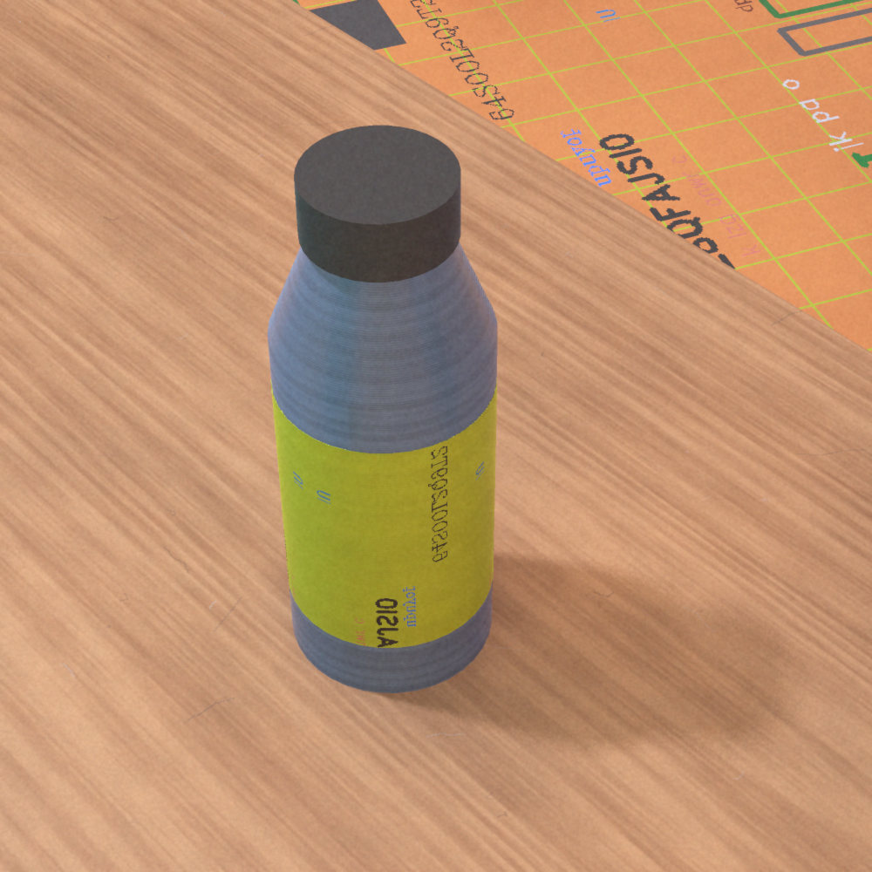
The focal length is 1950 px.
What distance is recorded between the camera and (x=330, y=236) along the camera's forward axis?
34.3 cm

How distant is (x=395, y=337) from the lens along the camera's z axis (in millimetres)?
353

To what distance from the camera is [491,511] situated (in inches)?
15.75

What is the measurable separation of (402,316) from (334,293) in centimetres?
1.3

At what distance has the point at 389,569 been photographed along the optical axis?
0.39 meters

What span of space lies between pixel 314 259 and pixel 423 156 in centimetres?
2.7

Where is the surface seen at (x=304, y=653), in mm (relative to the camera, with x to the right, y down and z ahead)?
(-29, 47, 423)

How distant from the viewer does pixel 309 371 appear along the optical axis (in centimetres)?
36.0

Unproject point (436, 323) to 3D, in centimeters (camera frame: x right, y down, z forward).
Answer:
(0.0, -2.0, 35.6)

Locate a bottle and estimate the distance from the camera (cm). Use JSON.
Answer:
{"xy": [384, 415], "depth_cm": 36.0}

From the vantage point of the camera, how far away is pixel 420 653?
408 millimetres

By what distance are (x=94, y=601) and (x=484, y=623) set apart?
0.09 metres

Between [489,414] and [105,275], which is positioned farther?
[105,275]

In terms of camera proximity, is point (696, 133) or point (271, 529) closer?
point (271, 529)

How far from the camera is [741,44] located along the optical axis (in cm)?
60.0

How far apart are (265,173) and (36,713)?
0.643 feet

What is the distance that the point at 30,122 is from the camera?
0.57 m

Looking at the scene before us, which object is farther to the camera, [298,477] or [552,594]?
[552,594]
